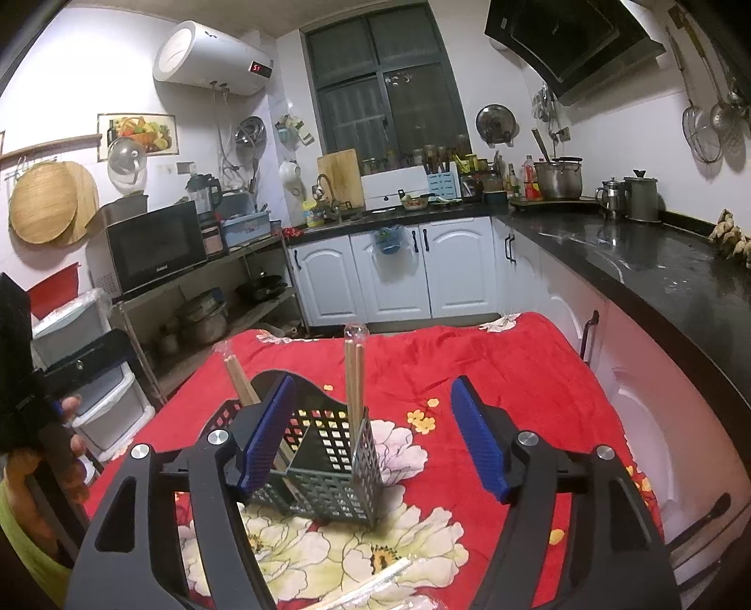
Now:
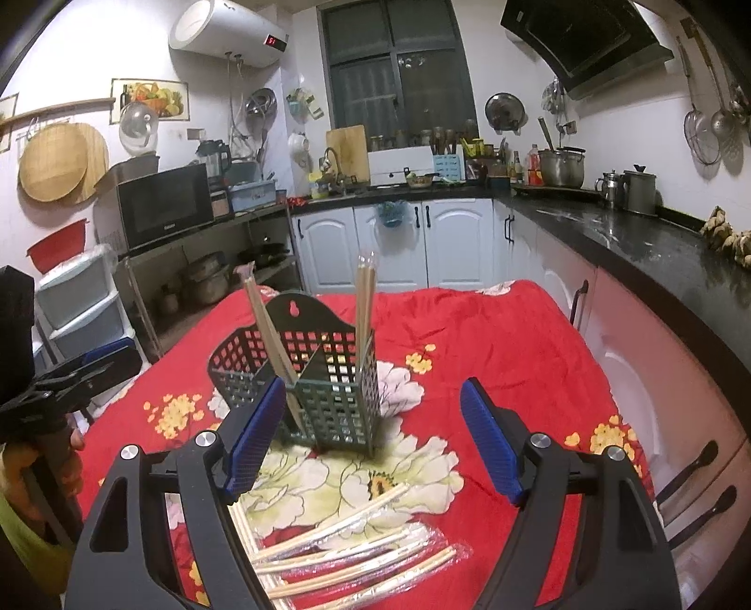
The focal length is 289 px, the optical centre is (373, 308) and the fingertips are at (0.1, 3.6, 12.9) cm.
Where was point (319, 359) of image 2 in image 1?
[313, 434]
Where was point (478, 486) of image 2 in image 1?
[483, 557]
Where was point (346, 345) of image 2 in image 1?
[339, 422]
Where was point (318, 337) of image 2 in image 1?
[309, 414]
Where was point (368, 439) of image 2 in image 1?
[369, 513]
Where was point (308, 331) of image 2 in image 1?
[299, 409]
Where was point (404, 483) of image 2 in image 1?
[407, 557]
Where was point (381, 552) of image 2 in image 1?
out of view
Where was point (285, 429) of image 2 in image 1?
[283, 502]
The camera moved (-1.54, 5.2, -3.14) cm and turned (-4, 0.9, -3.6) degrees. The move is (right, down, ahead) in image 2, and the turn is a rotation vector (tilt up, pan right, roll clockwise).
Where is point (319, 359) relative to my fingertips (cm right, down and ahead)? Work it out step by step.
Same point in image 1: (313, 434)
Lens distortion: too large to triangulate
Depth ≈ 30.3 cm
Right of the camera ≈ -5.8 cm
Down from the camera ≈ 5.5 cm
From the fingertips = (right, down, depth) - fingertips = (-5.8, 5.5, 30.3) - (0.1, 3.6, 12.9) = (-5.9, 1.9, 17.4) cm
Would closing now pinch that exact spot? no
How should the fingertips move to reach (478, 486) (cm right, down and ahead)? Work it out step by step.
Same point in image 1: (483, 557)
Lens distortion: too large to triangulate
Depth ≈ 22.0 cm
Right of the camera ≈ 9.9 cm
Down from the camera ≈ 16.7 cm
From the fingertips = (right, down, depth) - fingertips = (9.9, 16.7, 22.0) - (0.1, 3.6, 12.9) = (9.8, 13.1, 9.1) cm
Would closing now pinch that exact spot? no
